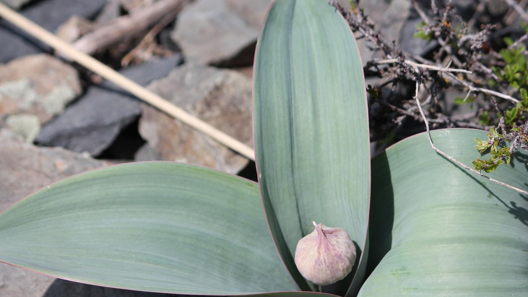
To grasp the pink flower bud, the gripper must open about 30 millimetres.
The distance of the pink flower bud at pixel (325,255) from the broad glaucous leaf at pixel (310,128) is about 72 millimetres.
